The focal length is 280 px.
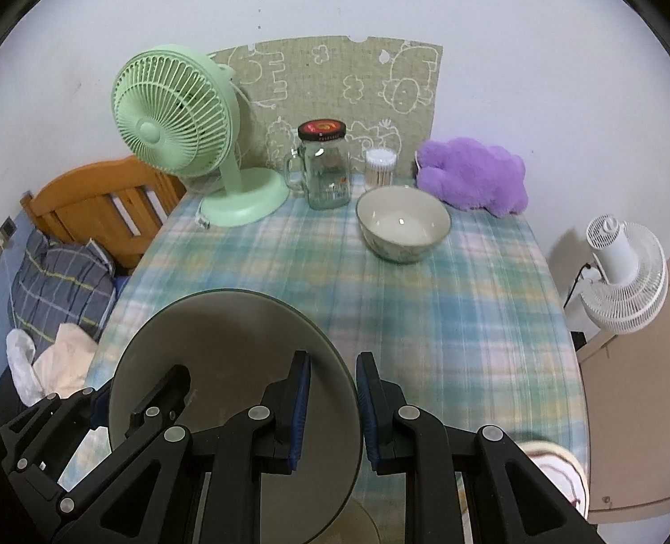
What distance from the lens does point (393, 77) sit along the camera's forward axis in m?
0.374

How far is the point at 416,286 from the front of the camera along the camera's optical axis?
0.347 m

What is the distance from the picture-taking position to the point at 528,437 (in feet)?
0.690

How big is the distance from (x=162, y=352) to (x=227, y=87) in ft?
0.931

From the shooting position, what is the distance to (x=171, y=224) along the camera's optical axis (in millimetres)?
451

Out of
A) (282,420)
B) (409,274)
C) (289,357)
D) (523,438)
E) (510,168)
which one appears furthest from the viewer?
(510,168)

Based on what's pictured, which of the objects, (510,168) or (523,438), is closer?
(523,438)

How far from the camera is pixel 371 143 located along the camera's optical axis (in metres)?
0.480

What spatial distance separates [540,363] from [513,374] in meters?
0.049

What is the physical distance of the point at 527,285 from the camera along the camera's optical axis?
1.124 ft

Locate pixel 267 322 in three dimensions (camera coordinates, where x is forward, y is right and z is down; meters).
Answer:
(0.126, -0.032, 0.024)

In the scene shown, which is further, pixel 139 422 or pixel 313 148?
pixel 313 148

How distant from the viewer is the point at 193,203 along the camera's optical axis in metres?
0.489

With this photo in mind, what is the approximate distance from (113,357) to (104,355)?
2.4 centimetres

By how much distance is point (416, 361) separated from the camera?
11.17 inches

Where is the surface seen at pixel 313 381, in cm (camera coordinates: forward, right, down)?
(11.3, -0.9, 4.8)

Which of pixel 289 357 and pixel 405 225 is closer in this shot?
pixel 289 357

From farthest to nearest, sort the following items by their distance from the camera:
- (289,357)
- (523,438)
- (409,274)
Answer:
1. (409,274)
2. (523,438)
3. (289,357)

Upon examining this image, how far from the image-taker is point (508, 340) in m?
0.291

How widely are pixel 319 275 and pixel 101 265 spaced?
2.842ft

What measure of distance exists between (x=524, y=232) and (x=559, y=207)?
230 millimetres

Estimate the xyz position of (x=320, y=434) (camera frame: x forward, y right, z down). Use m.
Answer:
(0.108, -0.006, 0.073)

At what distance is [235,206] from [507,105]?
0.526 m
